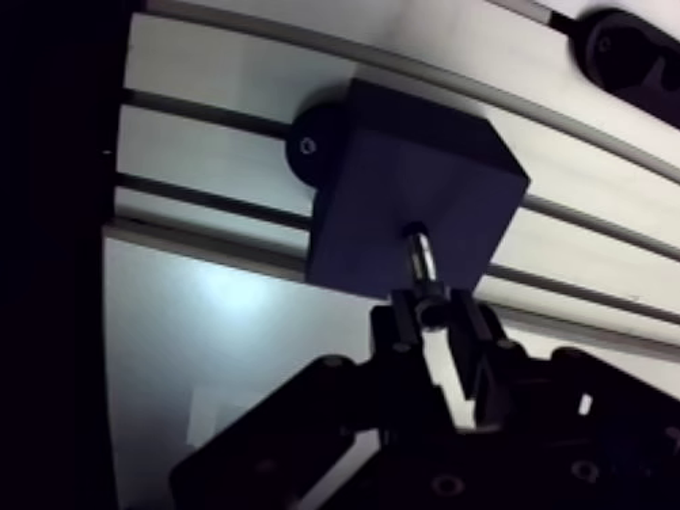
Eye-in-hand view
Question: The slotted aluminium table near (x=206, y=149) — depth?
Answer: That's 0.266 m.

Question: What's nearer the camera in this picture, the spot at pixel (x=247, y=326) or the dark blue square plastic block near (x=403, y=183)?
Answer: I'd say the dark blue square plastic block near (x=403, y=183).

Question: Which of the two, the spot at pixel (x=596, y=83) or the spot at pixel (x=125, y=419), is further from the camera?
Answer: I'd go with the spot at pixel (x=125, y=419).

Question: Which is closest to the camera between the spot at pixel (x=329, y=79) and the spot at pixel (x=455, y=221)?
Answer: The spot at pixel (x=455, y=221) is nearer the lens.

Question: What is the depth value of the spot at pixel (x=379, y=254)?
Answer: Around 0.218 m.

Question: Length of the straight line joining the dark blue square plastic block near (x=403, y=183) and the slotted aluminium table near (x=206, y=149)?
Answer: Just about 0.119 m.

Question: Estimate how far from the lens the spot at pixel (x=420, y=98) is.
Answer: Somewhere near 0.247 m.

